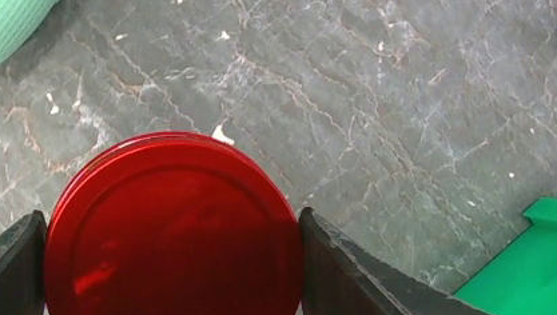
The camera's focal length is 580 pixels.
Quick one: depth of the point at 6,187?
About 23.2 centimetres.
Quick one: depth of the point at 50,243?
About 12.4 centimetres.
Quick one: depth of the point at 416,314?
About 8.8 centimetres.
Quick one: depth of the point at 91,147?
About 24.4 centimetres.
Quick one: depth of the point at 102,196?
About 12.7 centimetres.
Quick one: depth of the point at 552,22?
About 32.7 centimetres.
